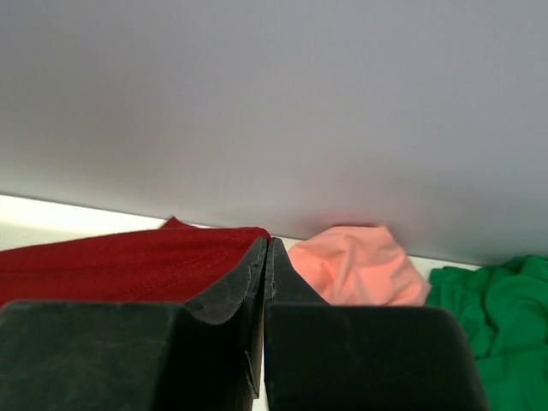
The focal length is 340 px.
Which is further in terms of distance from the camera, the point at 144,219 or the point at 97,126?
the point at 144,219

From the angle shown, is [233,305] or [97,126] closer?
[233,305]

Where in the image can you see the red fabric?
(111, 261)

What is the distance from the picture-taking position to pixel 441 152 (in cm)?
23.5

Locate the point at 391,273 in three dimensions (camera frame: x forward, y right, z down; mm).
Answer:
(361, 119, 75)

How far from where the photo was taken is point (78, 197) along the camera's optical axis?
0.359 metres

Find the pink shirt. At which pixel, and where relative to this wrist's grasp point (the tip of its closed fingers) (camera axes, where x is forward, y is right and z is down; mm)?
[360, 265], offset (208, 89, 47)

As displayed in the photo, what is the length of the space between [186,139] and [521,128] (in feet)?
0.731

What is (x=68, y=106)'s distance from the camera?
0.222 metres

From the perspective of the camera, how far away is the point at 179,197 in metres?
0.339

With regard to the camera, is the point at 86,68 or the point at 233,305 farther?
the point at 86,68

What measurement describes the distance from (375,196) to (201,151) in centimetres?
15.5

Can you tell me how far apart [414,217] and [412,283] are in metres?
0.083

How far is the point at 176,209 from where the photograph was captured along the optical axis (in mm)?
368

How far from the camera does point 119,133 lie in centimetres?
24.2

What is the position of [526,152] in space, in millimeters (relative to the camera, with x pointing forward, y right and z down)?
(230, 170, -35)

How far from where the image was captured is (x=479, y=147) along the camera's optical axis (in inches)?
8.98

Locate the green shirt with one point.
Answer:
(501, 317)

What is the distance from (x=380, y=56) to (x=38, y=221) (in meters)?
0.383

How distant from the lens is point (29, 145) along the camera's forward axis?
0.880 ft
